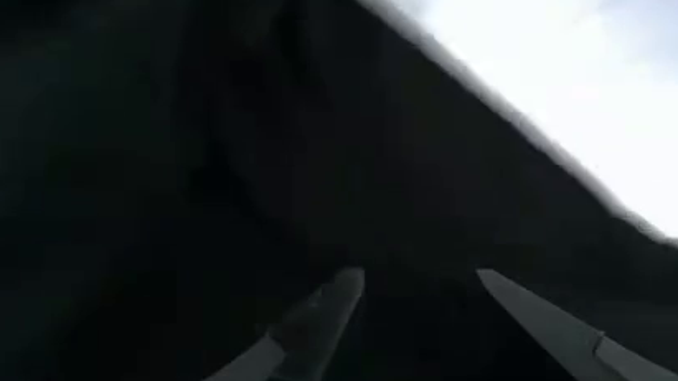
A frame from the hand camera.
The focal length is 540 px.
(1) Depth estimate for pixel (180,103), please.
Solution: 19.2 cm
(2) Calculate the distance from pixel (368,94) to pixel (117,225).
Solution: 10.1 cm
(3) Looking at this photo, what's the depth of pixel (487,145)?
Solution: 20.7 cm
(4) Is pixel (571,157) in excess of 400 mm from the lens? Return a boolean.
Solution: False
